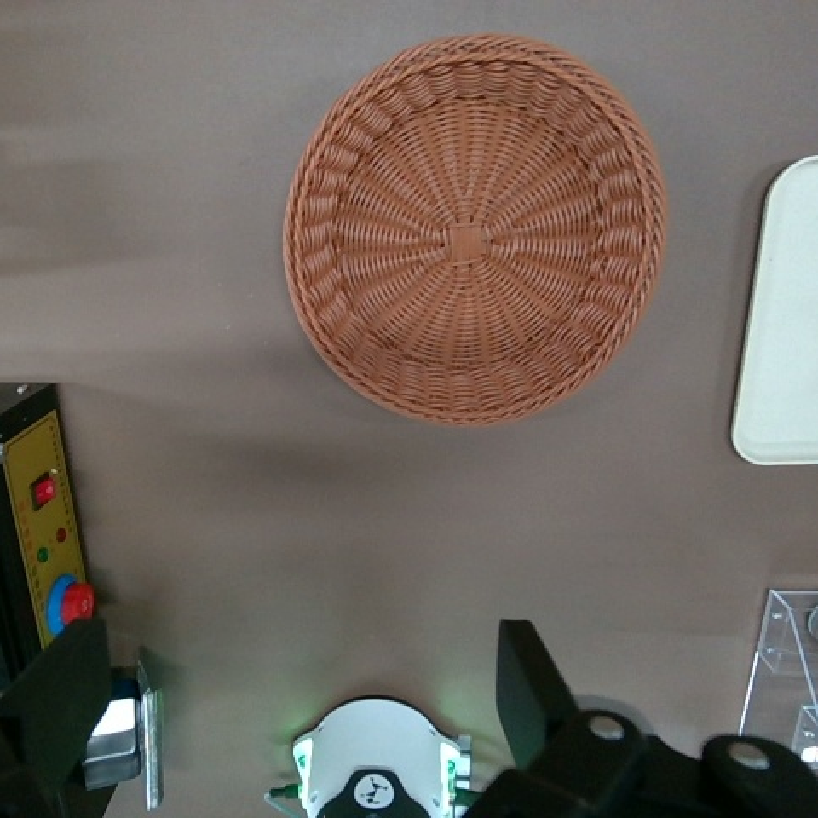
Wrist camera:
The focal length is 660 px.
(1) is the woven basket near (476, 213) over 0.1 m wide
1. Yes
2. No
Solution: 1.
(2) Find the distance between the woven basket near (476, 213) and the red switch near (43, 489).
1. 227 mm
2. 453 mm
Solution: 2.
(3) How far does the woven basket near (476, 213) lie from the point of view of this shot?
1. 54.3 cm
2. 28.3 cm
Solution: 1.
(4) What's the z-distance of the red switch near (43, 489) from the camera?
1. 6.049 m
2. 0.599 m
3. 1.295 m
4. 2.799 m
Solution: 2.
